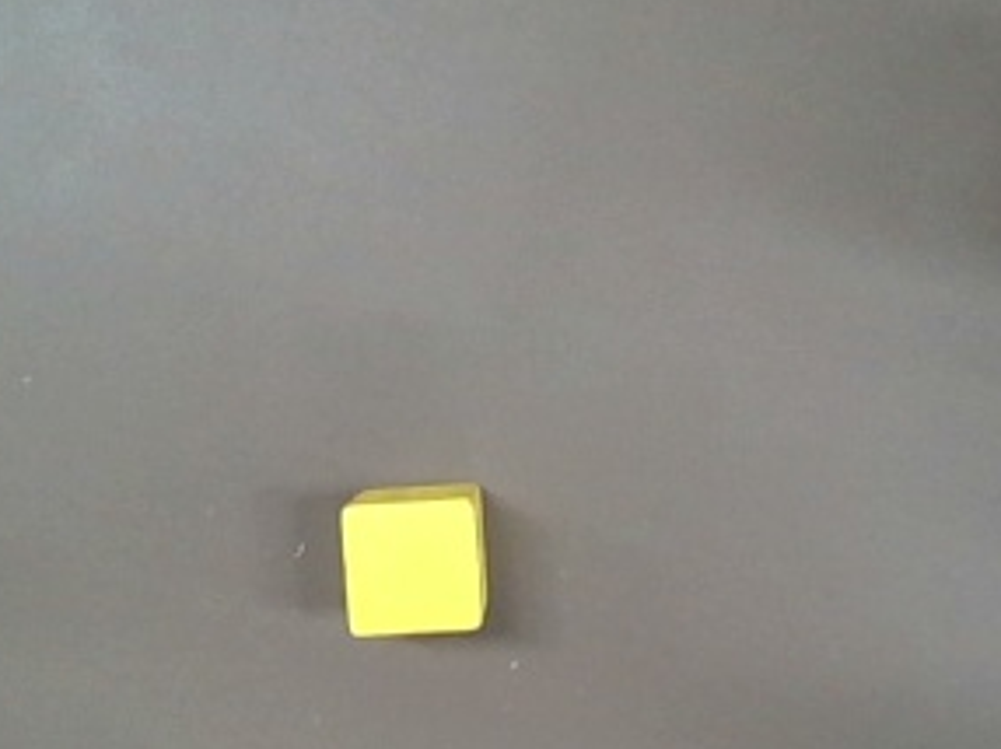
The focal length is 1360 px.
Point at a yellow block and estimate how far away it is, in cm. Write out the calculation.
Pixel: (411, 533)
Opposite edges: (410, 486), (419, 630)
Apparent size = sqrt((419 - 410)**2 + (630 - 486)**2) = 144 px
Actual size ~ 5.4 cm
Depth = focal length * actual size / apparent size = 1360 * 5.4 / 144 = 51.0 cm
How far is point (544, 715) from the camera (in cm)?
55.4
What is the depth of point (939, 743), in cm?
54.9
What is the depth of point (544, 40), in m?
0.531
